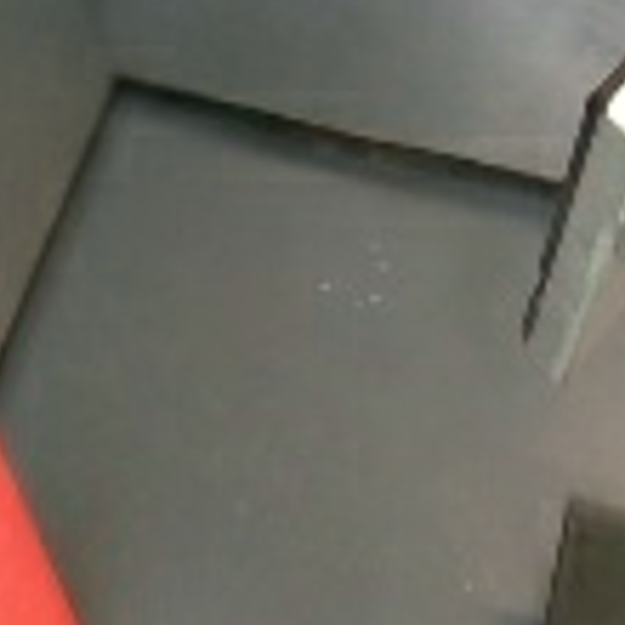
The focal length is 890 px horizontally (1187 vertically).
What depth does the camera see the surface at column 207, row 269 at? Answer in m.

0.356

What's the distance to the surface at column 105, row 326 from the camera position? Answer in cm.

34.4

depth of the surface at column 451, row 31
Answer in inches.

14.3

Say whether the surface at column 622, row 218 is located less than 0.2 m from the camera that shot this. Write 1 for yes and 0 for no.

1

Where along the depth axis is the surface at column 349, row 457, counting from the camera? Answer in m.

0.320

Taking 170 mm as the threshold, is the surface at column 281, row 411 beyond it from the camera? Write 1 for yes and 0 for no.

1

